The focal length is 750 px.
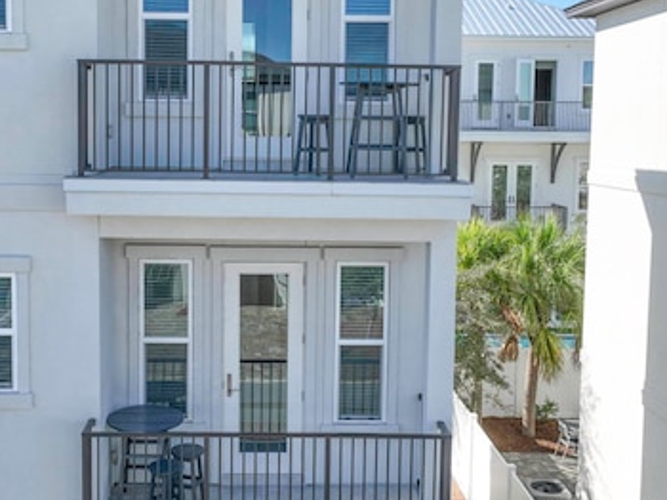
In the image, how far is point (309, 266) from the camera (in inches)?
327

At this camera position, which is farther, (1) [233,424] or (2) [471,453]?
(2) [471,453]

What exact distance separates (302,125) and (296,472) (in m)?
3.84

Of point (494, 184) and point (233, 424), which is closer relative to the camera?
point (233, 424)

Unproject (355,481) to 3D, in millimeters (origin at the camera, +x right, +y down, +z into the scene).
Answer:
(224, 2543, 8446)

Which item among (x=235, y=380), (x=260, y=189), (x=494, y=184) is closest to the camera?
(x=260, y=189)

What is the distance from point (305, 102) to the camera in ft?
25.7

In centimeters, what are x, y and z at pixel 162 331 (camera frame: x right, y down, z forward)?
(-190, 90, 820)

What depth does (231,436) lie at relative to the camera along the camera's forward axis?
6897 millimetres

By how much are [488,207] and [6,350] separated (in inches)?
746

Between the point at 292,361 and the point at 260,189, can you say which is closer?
the point at 260,189

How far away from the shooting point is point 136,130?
7.79m

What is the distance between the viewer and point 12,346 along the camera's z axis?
721cm

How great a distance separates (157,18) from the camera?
25.4 feet

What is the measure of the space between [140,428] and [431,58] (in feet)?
15.3

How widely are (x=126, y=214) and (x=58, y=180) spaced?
0.82 metres

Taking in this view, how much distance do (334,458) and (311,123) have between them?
3.75m

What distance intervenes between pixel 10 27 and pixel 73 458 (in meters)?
4.29

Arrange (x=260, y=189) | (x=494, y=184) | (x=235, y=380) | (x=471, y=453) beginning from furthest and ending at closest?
(x=494, y=184) → (x=471, y=453) → (x=235, y=380) → (x=260, y=189)

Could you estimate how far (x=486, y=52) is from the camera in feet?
79.9

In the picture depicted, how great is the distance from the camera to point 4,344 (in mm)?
7225

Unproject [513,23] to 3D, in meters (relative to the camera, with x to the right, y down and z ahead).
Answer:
(5.96, -7.53, 25.10)

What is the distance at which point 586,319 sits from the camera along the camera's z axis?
1341 centimetres
